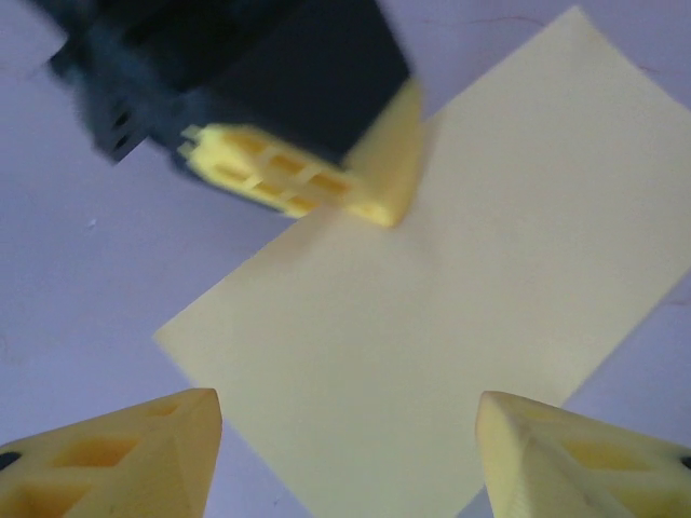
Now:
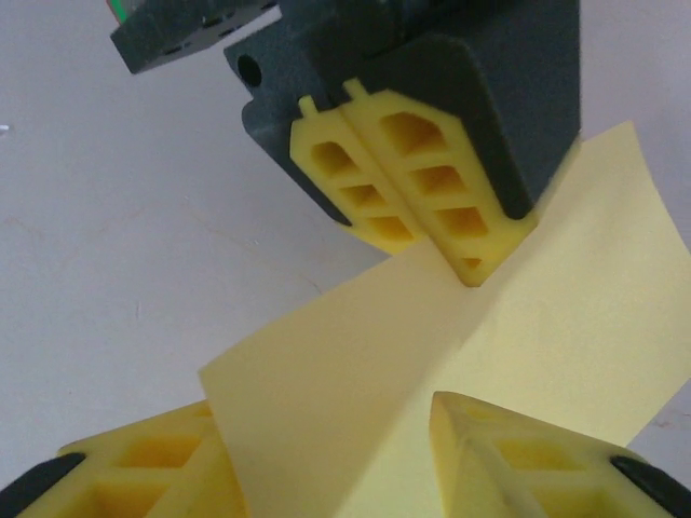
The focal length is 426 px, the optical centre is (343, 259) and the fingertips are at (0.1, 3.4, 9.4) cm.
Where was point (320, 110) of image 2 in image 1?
[194, 149]
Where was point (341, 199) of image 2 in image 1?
[262, 195]
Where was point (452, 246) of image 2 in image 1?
[344, 202]
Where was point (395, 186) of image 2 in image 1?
[273, 176]
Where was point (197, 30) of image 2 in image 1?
[117, 127]
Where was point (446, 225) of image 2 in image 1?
[327, 189]
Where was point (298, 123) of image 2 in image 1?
[189, 162]
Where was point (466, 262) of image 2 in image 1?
[364, 210]
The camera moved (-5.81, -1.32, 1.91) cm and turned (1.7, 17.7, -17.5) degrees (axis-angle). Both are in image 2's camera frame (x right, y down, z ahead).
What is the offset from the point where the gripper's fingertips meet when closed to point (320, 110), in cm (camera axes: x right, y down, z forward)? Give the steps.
In image 1: (194, 149)
Lens distortion: small
With the camera's turn undone = (194, 149) rotated by (-1.7, -17.7, 17.5) degrees = (75, 78)
Shift in x = 75 − 320 = -245 px
Pixels from centre = 75 − 343 = -268 px
Depth = (focal length × move right − pixels from centre × move ahead) ÷ shift = (426 × (-5.81) − (-268) × 1.91) ÷ (-245) = (-2475.06 − (-511.88)) ÷ (-245) = -1963.18 ÷ (-245) = 8.0 cm
Right of the camera = (x − centre x) × depth ÷ focal length = (320 − 343) × 8.0 ÷ 426 = -0.4 cm
Down from the camera = (y − centre y) × depth ÷ focal length = (110 − 259) × 8.0 ÷ 426 = -2.8 cm
Offset = (right, down, depth) − fingertips = (-0.4, -2.8, 8.0) − (0.1, 3.4, 9.4) = (-0.5, -6.2, -1.4) cm
Between the fingers? no
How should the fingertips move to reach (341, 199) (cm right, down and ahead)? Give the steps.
In image 1: (262, 195)
Lens distortion: small
With the camera's turn undone = (262, 195) rotated by (-1.7, -17.7, 17.5) degrees = (140, 157)
Shift in x = 140 − 341 = -201 px
Pixels from centre = 140 − 343 = -203 px
Depth = (focal length × move right − pixels from centre × move ahead) ÷ shift = (426 × (-5.81) − (-203) × 1.91) ÷ (-201) = (-2475.06 − (-387.73)) ÷ (-201) = -2087.33 ÷ (-201) = 10.4 cm
Right of the camera = (x − centre x) × depth ÷ focal length = (341 − 343) × 10.4 ÷ 426 = 0.0 cm
Down from the camera = (y − centre y) × depth ÷ focal length = (199 − 259) × 10.4 ÷ 426 = -1.5 cm
Offset = (right, down, depth) − fingertips = (0.0, -1.5, 10.4) − (0.1, 3.4, 9.4) = (-0.1, -4.9, 1.0) cm
Between the fingers? no
